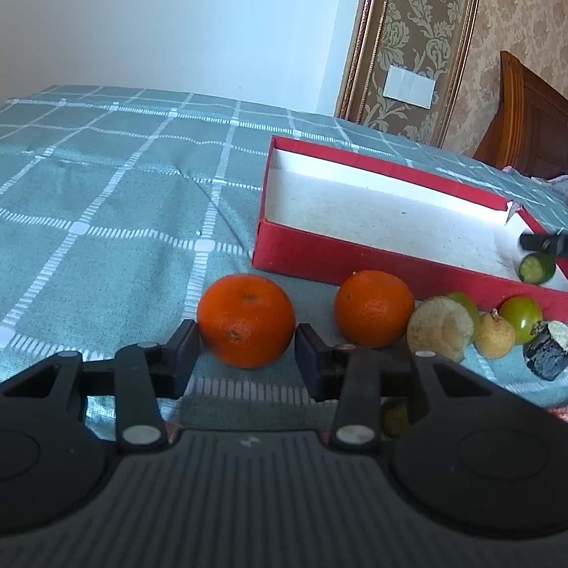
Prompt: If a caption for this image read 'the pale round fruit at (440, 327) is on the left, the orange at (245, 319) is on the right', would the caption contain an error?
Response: yes

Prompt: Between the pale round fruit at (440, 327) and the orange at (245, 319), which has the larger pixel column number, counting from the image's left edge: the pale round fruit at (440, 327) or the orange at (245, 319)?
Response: the pale round fruit

